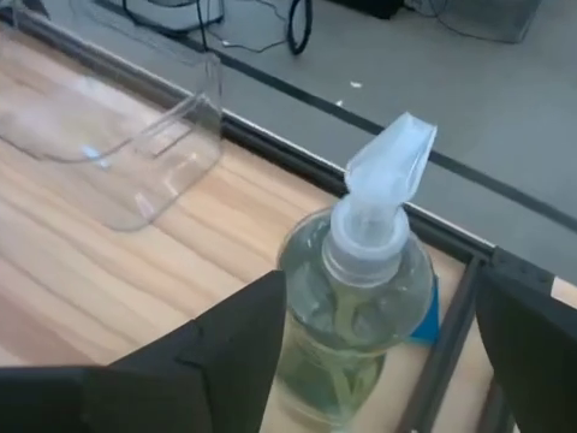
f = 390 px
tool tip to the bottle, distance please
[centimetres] ~2.0cm
